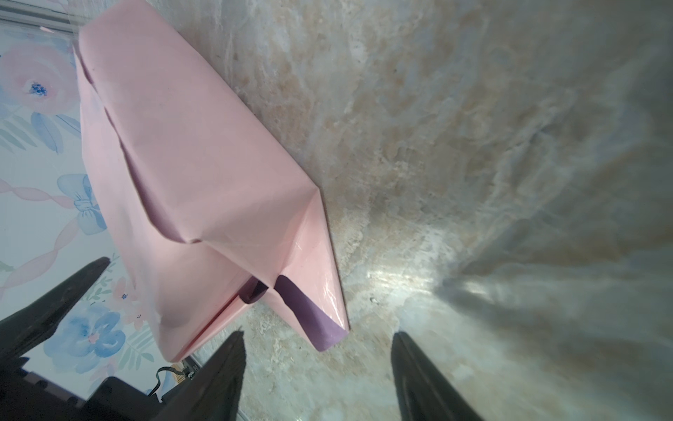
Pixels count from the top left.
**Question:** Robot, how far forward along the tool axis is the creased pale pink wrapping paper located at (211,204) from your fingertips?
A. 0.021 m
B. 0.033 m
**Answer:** B.

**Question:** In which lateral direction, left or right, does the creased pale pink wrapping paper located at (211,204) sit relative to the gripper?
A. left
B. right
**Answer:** A.

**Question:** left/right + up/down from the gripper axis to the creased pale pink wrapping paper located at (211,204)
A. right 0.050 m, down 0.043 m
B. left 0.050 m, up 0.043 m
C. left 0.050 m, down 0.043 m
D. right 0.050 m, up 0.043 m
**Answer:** B.

